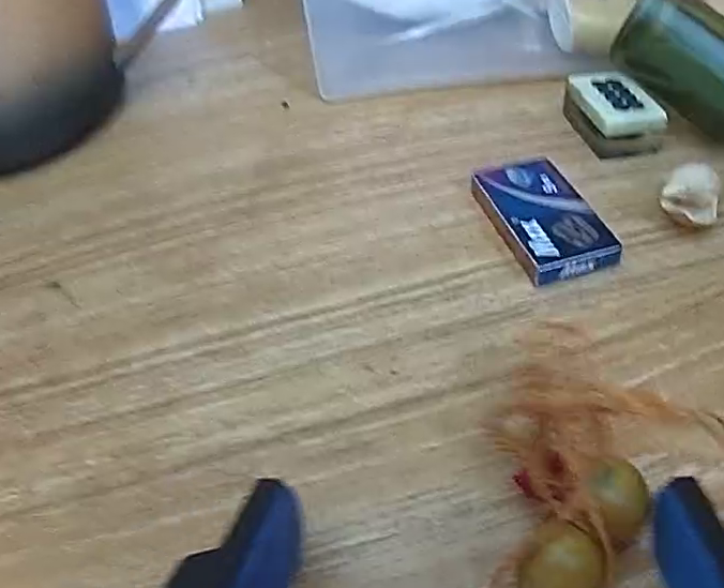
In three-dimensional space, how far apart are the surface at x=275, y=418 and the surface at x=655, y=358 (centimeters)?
9.4 centimeters
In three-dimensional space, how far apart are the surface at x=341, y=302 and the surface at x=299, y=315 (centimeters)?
1.2 centimeters
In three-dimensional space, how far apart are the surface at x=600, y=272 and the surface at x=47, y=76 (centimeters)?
20.9 centimeters
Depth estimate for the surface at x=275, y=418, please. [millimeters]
151 millimeters
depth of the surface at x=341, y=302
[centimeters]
17.5 centimeters
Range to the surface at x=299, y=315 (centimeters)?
17.4 centimeters
